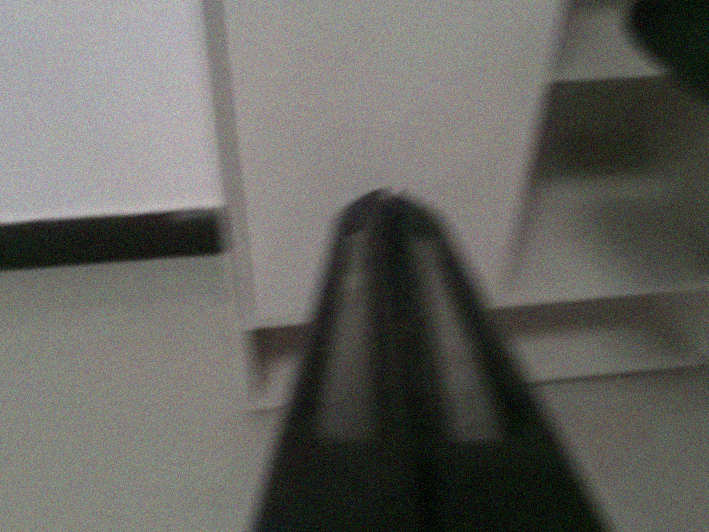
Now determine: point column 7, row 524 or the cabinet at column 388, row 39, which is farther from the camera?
Point column 7, row 524
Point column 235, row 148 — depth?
50.7 cm
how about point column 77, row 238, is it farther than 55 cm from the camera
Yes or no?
Yes
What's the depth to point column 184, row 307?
80.5 cm
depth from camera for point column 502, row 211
60.1 cm
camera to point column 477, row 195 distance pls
58.3 cm
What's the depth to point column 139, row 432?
71.3 cm
